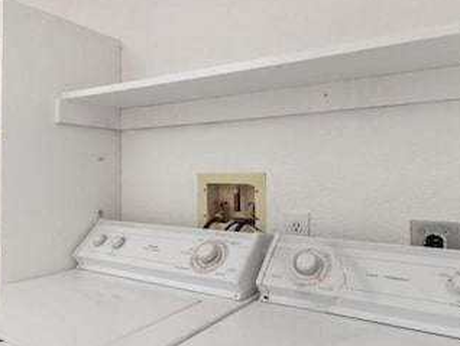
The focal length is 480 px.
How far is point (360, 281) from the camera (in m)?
1.071
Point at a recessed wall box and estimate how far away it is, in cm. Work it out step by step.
Location: (232, 200)
Edge pixels: (197, 199), (265, 201)
Size in the image = sqrt((265 - 197)^2 + (201 - 199)^2) = 68 px
Physical size ≈ 20.8 cm
Depth = focal length * physical size / size in the image = 480 * 20.8 / 68 = 146.8 cm
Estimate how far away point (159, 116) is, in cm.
157.1
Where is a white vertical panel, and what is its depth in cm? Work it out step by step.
Location: (44, 146)
Edge pixels: (47, 271), (52, 16)
Size in the image = sqrt((52 - 47)^2 + (271 - 16)^2) = 255 px
Physical size ≈ 74.6 cm
Depth = focal length * physical size / size in the image = 480 * 74.6 / 255 = 140.4 cm
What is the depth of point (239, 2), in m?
1.453
